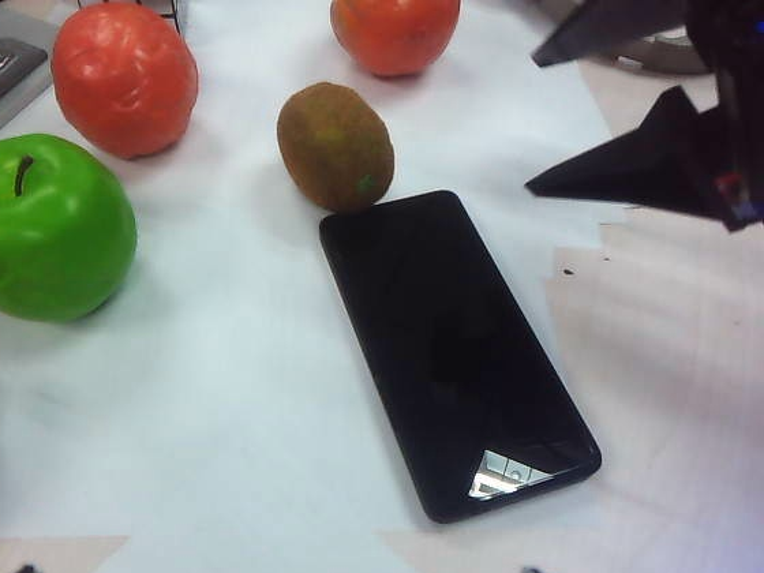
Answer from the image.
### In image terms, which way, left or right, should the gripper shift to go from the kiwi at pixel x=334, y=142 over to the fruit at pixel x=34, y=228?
left

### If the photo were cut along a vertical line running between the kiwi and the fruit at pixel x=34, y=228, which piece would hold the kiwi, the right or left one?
right

